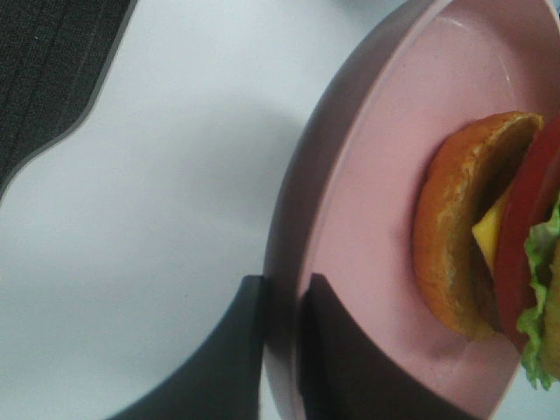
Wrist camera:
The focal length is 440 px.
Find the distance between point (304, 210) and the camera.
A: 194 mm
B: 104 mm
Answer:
B
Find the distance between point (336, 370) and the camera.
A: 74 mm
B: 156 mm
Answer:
A
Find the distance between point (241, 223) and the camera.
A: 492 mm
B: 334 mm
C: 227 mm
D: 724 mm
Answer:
B
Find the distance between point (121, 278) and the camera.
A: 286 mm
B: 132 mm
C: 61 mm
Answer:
A
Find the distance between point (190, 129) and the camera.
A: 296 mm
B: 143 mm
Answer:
A
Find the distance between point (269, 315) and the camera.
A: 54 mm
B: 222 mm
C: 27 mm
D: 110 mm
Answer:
D
